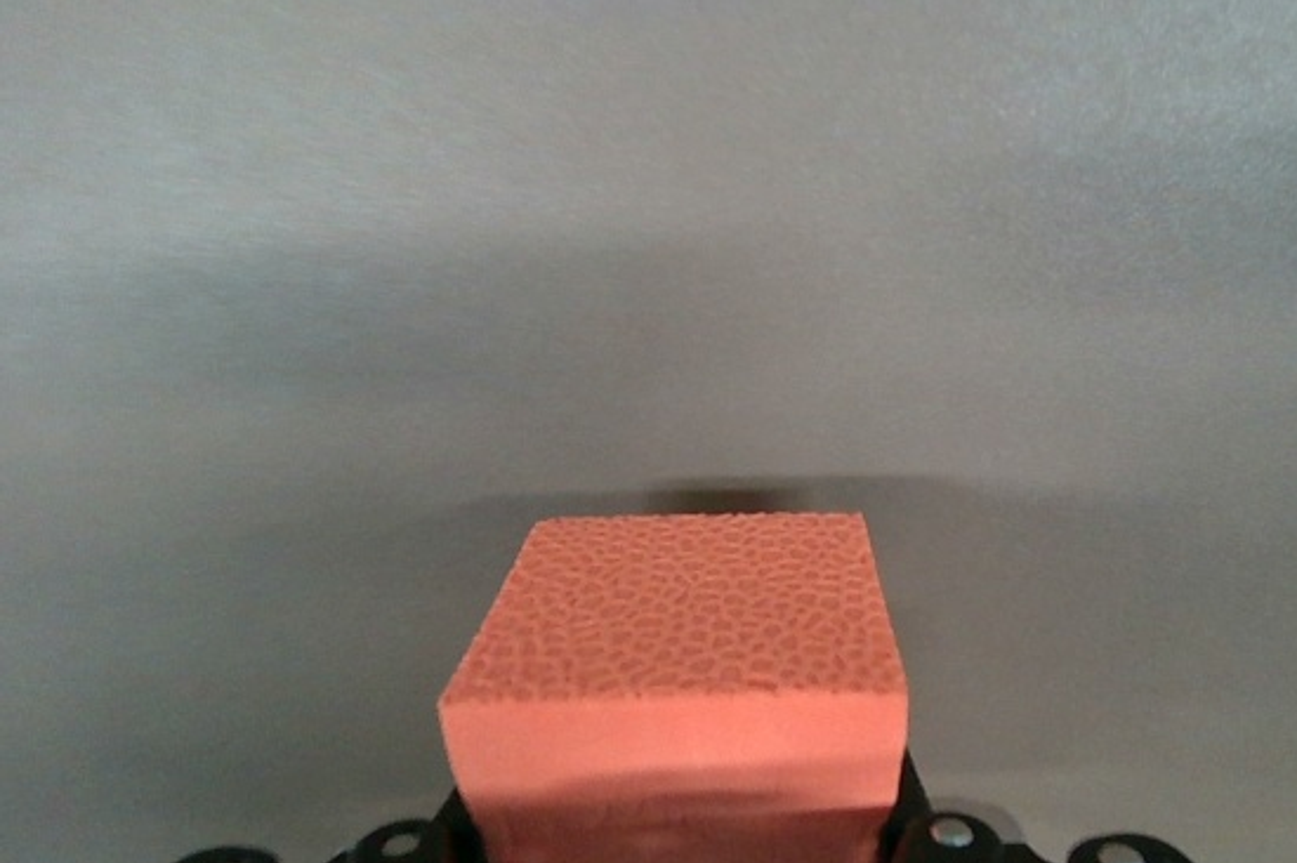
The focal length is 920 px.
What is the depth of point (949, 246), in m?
0.181
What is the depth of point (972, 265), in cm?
18.2
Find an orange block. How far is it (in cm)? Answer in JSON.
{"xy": [673, 706], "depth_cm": 11.9}
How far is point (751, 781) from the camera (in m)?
0.123
